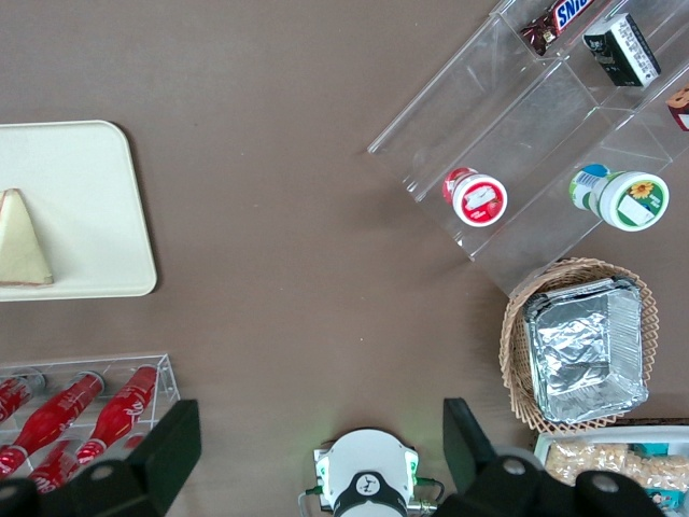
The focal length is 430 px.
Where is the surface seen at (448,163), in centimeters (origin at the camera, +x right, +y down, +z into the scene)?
(13.4, -12.7, 58.9)

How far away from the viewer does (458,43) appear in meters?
0.54

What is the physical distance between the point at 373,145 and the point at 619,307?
0.40 metres

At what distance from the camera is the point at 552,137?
1.916 feet

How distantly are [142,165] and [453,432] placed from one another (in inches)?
23.20

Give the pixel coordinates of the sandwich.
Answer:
[22,242]

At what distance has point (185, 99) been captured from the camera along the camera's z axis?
562mm

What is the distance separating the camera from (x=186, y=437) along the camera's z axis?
0.13m

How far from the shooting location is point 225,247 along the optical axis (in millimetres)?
631

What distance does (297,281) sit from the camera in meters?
0.65

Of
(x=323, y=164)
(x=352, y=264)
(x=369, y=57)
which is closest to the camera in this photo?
(x=369, y=57)

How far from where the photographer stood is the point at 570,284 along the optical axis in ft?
2.00

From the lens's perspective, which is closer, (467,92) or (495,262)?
(467,92)

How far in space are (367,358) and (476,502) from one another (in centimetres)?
61.9

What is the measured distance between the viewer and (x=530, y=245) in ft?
1.90

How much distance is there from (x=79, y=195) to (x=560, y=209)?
65.3 cm

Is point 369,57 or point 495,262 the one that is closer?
point 369,57

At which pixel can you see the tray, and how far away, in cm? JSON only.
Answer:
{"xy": [98, 206], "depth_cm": 60.8}

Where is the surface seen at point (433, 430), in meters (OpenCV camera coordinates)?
(0.147, 0.314, 0.768)
